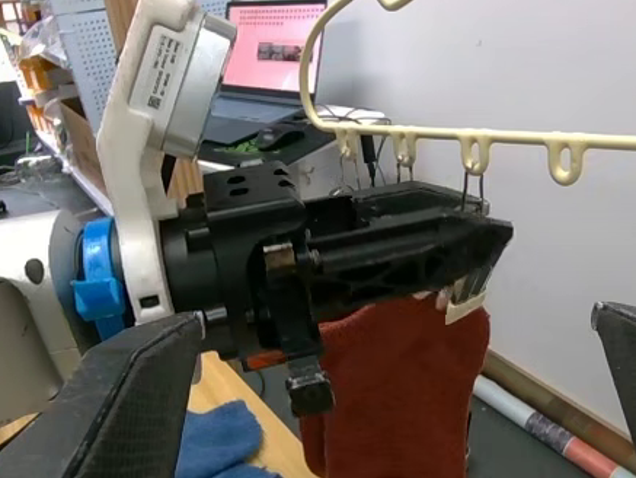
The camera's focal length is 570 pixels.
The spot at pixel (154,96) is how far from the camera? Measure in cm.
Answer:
16.1
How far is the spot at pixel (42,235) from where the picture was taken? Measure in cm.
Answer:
17.5
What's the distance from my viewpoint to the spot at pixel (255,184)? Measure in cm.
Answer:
18.4
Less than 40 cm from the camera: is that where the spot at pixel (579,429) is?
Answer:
no
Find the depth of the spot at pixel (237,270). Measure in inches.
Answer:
6.5
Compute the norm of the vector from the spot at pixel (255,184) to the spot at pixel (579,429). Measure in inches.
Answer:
45.1
